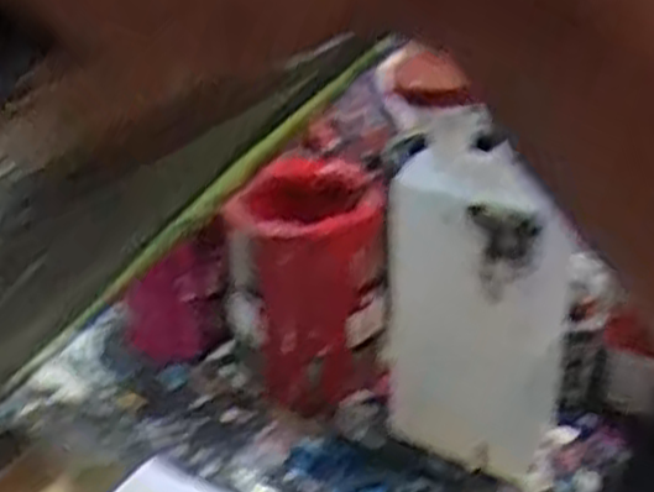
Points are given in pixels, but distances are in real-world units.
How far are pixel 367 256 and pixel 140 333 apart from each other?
0.764 ft

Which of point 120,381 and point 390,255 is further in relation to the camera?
point 120,381

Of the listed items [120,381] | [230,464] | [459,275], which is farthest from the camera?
[120,381]

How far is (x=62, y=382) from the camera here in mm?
744

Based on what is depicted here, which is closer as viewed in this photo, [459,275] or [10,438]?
[459,275]

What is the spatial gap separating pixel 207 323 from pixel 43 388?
13.5 cm

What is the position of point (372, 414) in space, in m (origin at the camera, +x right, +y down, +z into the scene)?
(0.031, 0.116, 0.666)

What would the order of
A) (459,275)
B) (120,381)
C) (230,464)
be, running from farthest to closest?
1. (120,381)
2. (230,464)
3. (459,275)

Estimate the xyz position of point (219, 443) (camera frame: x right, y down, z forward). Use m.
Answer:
(-0.078, 0.142, 0.698)

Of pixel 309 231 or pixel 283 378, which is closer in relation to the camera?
pixel 309 231

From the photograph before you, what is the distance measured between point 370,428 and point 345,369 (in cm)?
5.9

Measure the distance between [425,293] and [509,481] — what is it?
0.130 m

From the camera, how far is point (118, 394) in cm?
73.5

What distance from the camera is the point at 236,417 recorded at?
71.0 centimetres

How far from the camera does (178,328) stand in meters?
0.751

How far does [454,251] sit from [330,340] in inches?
4.92

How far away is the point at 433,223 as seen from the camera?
0.574 metres

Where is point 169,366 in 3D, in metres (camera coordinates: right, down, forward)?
(-0.123, 0.094, 0.758)

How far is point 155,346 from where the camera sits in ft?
2.534

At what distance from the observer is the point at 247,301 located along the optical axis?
2.203 feet

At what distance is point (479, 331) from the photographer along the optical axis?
632 millimetres

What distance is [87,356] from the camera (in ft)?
2.525

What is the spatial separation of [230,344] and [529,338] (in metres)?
0.221
